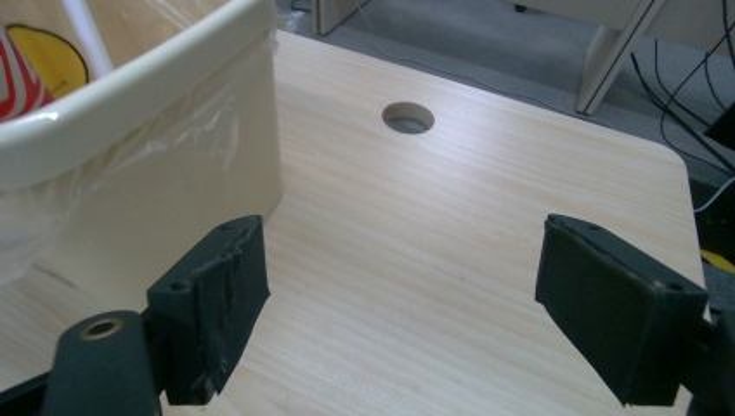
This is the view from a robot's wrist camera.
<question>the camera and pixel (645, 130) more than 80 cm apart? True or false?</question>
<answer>True</answer>
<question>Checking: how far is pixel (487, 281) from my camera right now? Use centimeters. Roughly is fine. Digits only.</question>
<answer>25</answer>
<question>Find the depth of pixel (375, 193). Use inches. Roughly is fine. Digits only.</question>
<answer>12</answer>
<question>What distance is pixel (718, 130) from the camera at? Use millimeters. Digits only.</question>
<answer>1193</answer>
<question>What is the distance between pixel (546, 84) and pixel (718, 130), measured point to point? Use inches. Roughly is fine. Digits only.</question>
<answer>24</answer>
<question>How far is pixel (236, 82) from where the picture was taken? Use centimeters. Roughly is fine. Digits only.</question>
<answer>18</answer>
